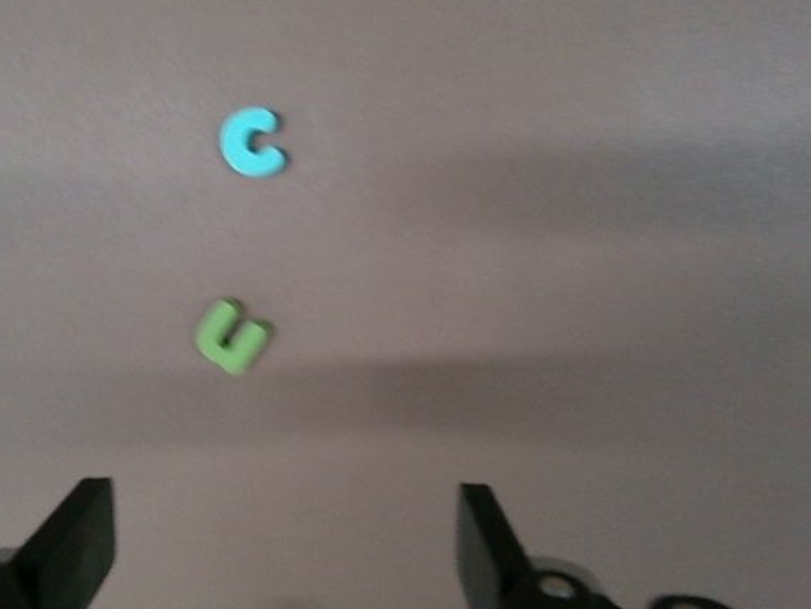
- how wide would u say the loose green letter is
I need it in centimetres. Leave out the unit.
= 2.8
